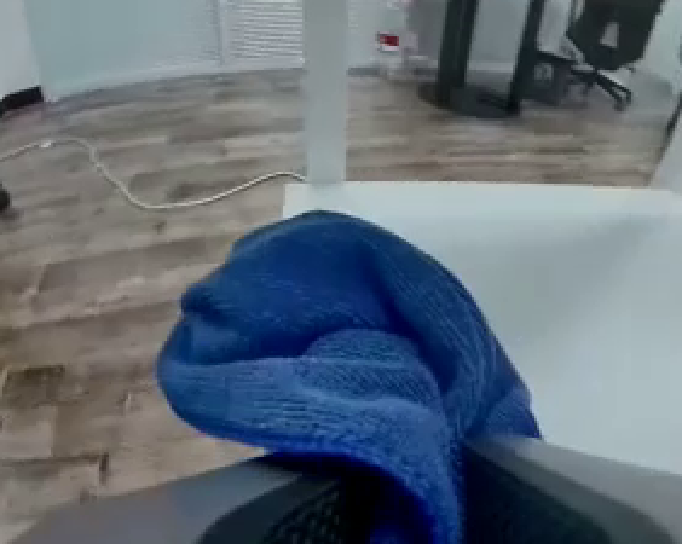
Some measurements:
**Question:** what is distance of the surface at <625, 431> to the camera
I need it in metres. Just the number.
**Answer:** 0.121

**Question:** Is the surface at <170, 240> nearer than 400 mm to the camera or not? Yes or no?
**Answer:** No

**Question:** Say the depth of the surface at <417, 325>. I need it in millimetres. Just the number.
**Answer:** 107

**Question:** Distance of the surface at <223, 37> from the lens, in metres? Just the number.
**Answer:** 1.852

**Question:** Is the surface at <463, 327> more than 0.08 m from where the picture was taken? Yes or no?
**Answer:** Yes

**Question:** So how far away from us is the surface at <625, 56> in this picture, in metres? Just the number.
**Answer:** 1.616

